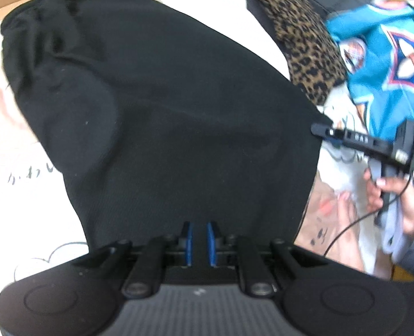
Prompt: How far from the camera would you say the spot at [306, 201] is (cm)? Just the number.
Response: 27.7

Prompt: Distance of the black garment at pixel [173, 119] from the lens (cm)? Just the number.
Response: 21.8

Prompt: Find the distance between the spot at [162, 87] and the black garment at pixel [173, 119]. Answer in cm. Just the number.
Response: 4.7

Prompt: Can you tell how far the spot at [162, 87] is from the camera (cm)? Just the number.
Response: 23.1

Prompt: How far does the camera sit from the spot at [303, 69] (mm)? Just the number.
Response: 332

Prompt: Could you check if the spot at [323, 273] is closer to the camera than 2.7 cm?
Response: No

